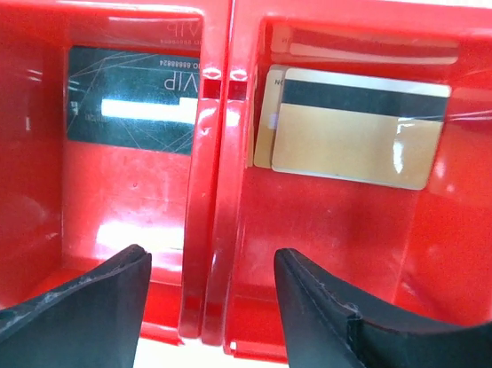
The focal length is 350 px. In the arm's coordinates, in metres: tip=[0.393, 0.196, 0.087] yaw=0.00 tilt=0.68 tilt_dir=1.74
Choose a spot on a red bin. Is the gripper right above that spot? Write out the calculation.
Red bin: pixel (209, 220)
Going straight down, the gripper lands at: (211, 252)
Gap right in the image ≈ 0.000 m
Gap up in the image ≈ 0.016 m
Image right, in the arm's axes = (cos(yaw), sin(yaw)) = (cos(0.00), sin(0.00)) = (1.000, 0.000)
Image up, in the arm's axes = (-sin(yaw), cos(yaw)) = (0.000, 1.000)
Move = gap right · image right + gap up · image up = 0.000 · (1.000, 0.000) + 0.016 · (0.000, 1.000) = (0.000, 0.016) m
New position = tip + move = (0.393, 0.196) + (0.000, 0.016) = (0.393, 0.212) m
Distance to move = √(0.000² + 0.016²) = 0.016 m
Lined up (within 0.02 m)? 0.016 < 0.02, so yes
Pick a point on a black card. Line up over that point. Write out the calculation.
Black card: pixel (132, 98)
Going straight down, the gripper lands at: (211, 252)
Gap right in the image ≈ -0.057 m
Gap up in the image ≈ 0.071 m
Image right, in the arm's axes = (cos(yaw), sin(yaw)) = (cos(0.00), sin(0.00)) = (1.000, 0.000)
Image up, in the arm's axes = (-sin(yaw), cos(yaw)) = (0.000, 1.000)
Move = gap right · image right + gap up · image up = -0.057 · (1.000, 0.000) + 0.071 · (0.000, 1.000) = (-0.057, 0.071) m
New position = tip + move = (0.393, 0.196) + (-0.057, 0.071) = (0.336, 0.267) m
Distance to move = √((-0.057)² + 0.071²) = 0.091 m
Lined up already (within 0.02 m)? 0.091 ≥ 0.02, so no
